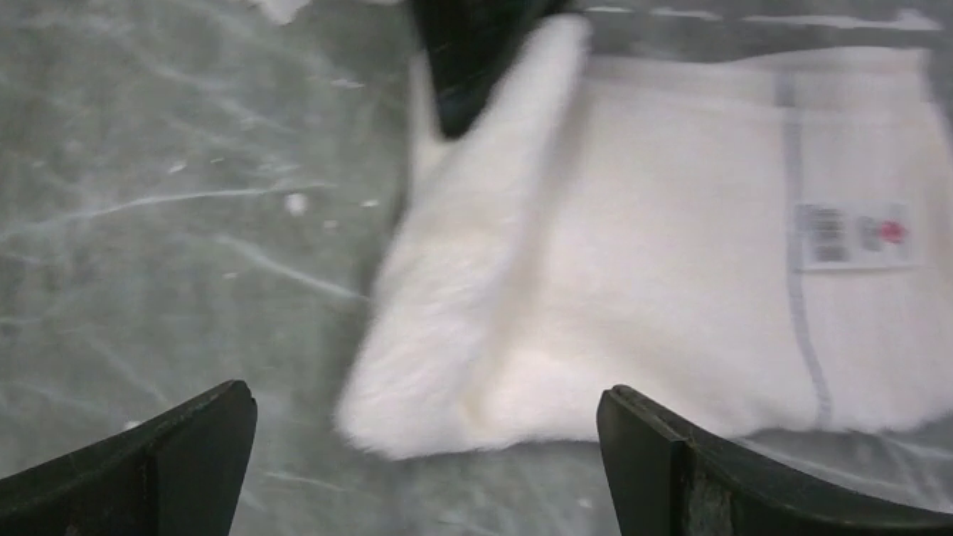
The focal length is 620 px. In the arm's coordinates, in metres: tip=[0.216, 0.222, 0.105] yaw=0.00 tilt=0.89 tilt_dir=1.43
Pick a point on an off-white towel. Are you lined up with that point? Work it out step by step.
Off-white towel: pixel (683, 235)
Where the gripper would land if lowered vertically: (408, 383)
Gap right in the picture ≈ 0.116 m
Gap up in the picture ≈ 0.054 m
Picture right, in the arm's axes = (cos(yaw), sin(yaw)) = (cos(0.00), sin(0.00)) = (1.000, 0.000)
Picture up, in the arm's axes = (-sin(yaw), cos(yaw)) = (0.000, 1.000)
Move = gap right * picture right + gap up * picture up = 0.116 * (1.000, 0.000) + 0.054 * (0.000, 1.000) = (0.116, 0.054) m
Goal = tip + move = (0.216, 0.222) + (0.116, 0.054) = (0.332, 0.276) m
Distance to move = sqrt(0.116^2 + 0.054^2) = 0.128 m
Lined up (within 0.02 m)? 0.128 >= 0.02, so no
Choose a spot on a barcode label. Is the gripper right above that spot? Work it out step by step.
Barcode label: pixel (854, 238)
Where the gripper would land if lowered vertically: (408, 383)
Gap right in the picture ≈ 0.193 m
Gap up in the picture ≈ 0.054 m
Picture right, in the arm's axes = (cos(yaw), sin(yaw)) = (cos(0.00), sin(0.00)) = (1.000, 0.000)
Picture up, in the arm's axes = (-sin(yaw), cos(yaw)) = (0.000, 1.000)
Move = gap right * picture right + gap up * picture up = 0.193 * (1.000, 0.000) + 0.054 * (0.000, 1.000) = (0.193, 0.054) m
Goal = tip + move = (0.216, 0.222) + (0.193, 0.054) = (0.409, 0.276) m
Distance to move = sqrt(0.193^2 + 0.054^2) = 0.200 m
Lined up (within 0.02 m)? 0.200 >= 0.02, so no
